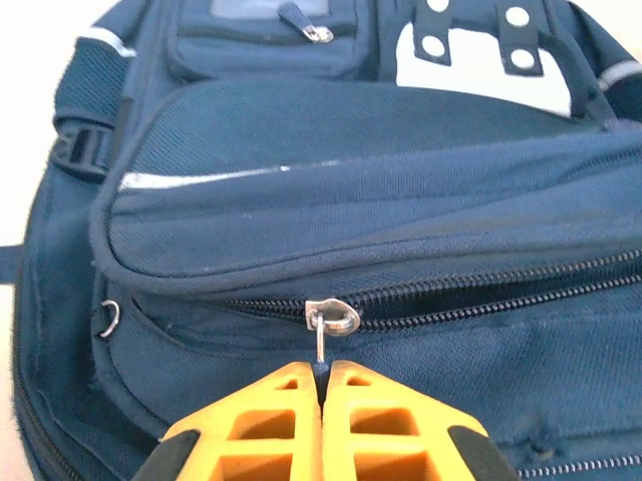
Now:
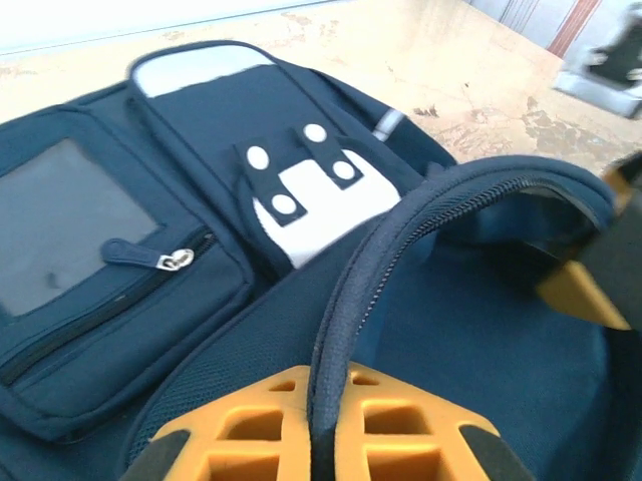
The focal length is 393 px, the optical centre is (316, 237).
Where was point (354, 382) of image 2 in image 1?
on the gripper
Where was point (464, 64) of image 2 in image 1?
out of view
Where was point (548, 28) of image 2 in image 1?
out of view
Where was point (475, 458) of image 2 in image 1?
on the gripper
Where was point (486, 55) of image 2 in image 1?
out of view
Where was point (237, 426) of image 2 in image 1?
on the gripper
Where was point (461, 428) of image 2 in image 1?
on the gripper
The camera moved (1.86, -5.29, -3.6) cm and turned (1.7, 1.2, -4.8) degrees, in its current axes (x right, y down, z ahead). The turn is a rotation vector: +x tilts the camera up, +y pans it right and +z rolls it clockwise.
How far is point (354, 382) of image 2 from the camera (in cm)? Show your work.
In image 1: it moves with the camera, so can't triangulate
Depth by eye ≈ 8.2 cm
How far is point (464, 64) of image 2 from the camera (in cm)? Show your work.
In image 1: out of view, so can't triangulate
Depth by eye ≈ 54.3 cm
